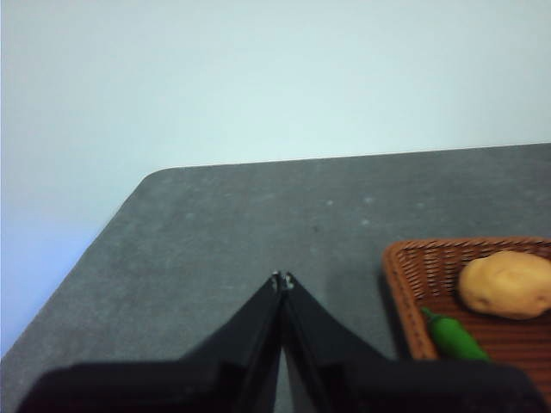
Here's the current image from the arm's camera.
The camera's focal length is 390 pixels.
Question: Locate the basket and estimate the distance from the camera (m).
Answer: 405,285, 0.374 m

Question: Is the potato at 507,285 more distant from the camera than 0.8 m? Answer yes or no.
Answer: No.

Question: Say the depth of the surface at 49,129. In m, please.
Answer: It's 0.770 m away.

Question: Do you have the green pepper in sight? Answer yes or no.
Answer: Yes.

